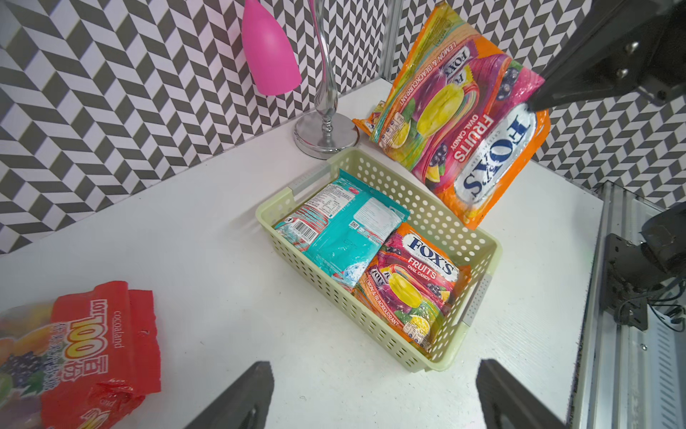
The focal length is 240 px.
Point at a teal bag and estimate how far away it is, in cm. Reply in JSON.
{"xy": [339, 228], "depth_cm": 34.8}
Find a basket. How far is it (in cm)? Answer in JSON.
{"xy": [470, 247], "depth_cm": 38.6}
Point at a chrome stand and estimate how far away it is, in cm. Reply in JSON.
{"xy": [325, 133], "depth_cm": 55.5}
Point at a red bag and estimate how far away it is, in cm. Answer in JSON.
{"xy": [79, 350], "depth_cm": 23.3}
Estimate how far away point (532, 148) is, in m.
0.250
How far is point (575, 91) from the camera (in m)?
0.203
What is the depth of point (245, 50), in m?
0.400
